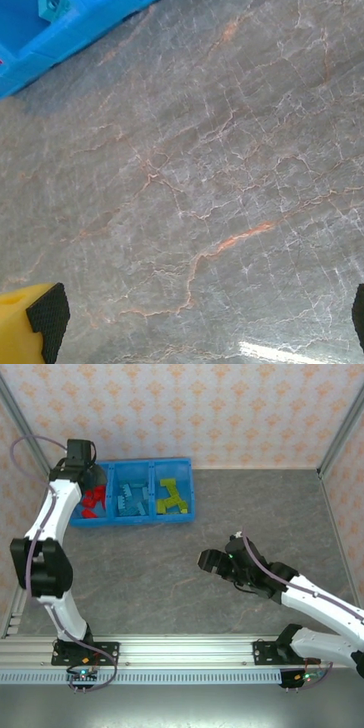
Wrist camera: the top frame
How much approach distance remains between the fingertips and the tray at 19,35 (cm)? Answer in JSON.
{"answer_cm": 36.3}
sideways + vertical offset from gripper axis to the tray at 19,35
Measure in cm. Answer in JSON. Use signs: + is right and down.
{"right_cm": -23.4, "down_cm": -5.7}
